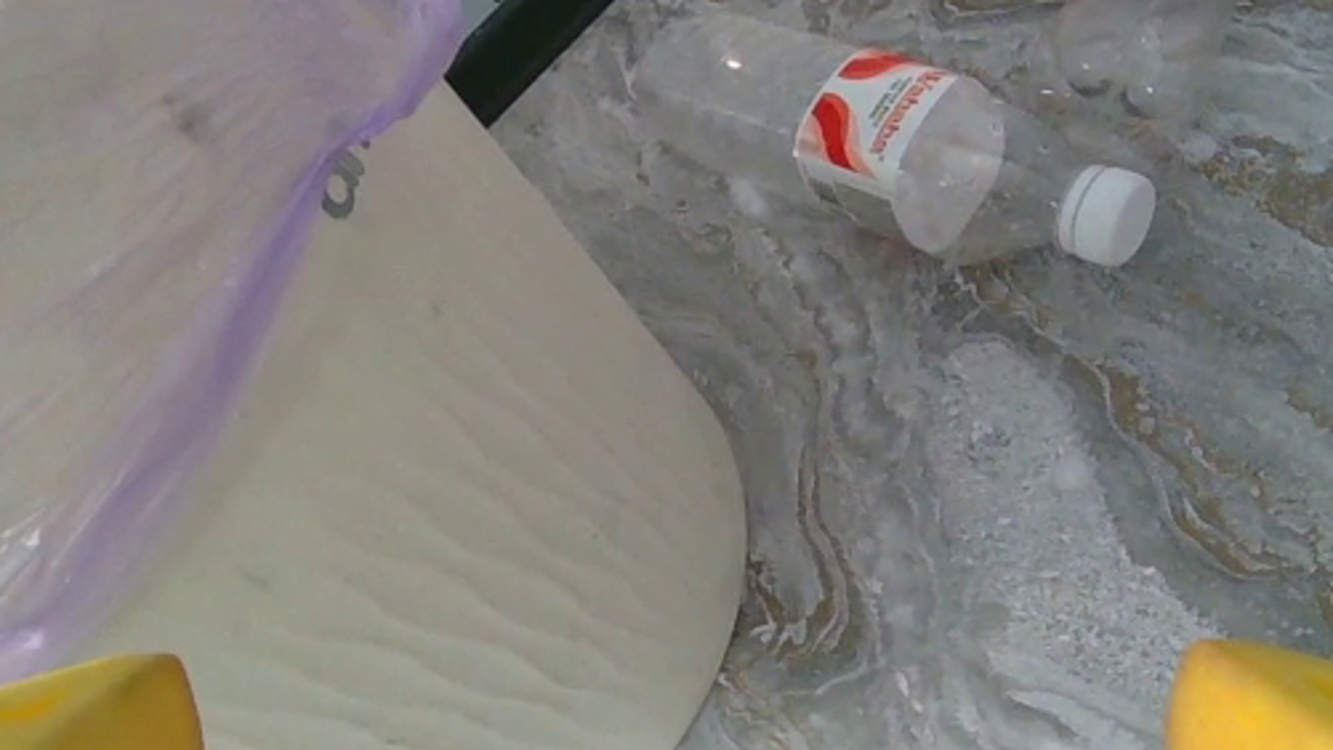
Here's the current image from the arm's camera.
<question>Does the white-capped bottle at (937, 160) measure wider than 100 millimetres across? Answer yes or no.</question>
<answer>no</answer>
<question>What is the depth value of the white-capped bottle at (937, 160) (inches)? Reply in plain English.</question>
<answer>The white-capped bottle at (937, 160) lies at roughly 14 inches from the camera.</answer>
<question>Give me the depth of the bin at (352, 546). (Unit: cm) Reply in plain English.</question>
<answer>The bin at (352, 546) lies at roughly 22 centimetres from the camera.</answer>
